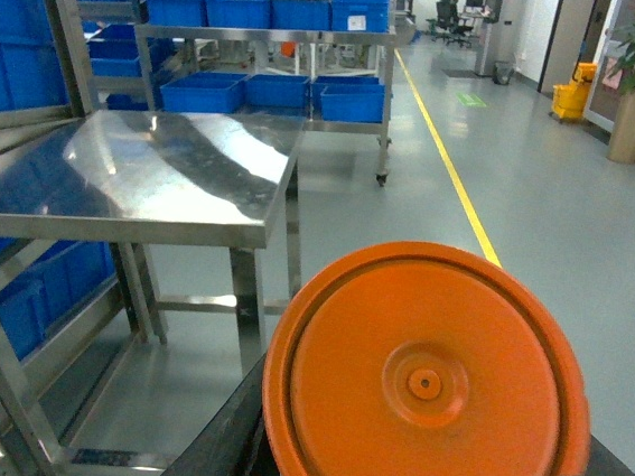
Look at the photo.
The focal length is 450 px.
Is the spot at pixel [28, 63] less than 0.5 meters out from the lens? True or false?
false
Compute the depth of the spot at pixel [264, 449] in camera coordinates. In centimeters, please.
7.1
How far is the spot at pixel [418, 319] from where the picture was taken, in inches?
2.7
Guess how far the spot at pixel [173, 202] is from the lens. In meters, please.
0.699
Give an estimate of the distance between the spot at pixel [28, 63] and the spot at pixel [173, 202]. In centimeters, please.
64.3
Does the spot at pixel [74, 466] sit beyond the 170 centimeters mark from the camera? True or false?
false
